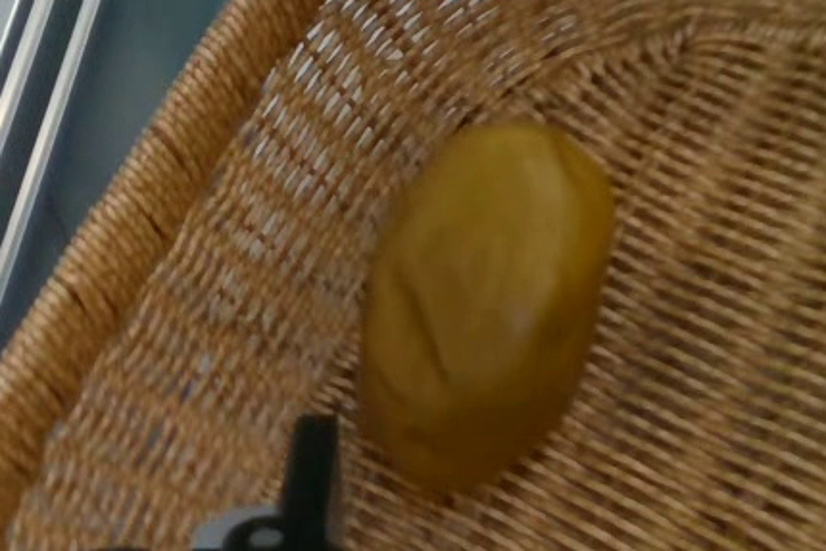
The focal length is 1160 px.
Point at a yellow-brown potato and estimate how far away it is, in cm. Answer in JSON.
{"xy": [488, 300], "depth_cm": 25.7}
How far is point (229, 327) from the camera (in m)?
0.314
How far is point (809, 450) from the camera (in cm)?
27.8
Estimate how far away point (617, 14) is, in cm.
33.5
